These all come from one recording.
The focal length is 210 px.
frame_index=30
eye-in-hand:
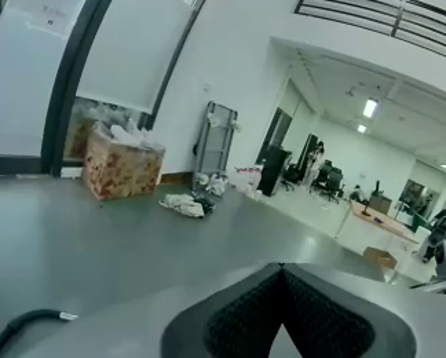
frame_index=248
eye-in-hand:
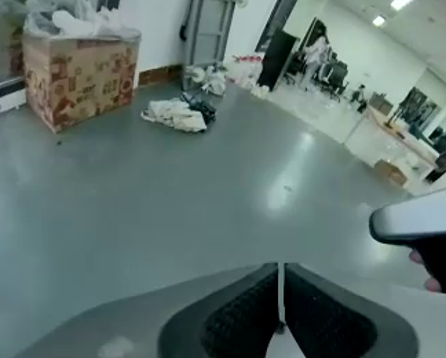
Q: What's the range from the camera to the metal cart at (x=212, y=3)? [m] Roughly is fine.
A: 1.6 m
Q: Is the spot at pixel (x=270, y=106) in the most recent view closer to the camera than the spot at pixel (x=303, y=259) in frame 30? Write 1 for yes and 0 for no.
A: 0
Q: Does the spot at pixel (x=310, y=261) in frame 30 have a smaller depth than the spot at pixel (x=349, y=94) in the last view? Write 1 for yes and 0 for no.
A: 1
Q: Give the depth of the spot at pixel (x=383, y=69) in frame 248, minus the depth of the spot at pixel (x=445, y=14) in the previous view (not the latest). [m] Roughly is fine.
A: 3.7 m
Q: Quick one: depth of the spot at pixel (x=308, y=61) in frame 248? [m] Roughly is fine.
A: 4.9 m
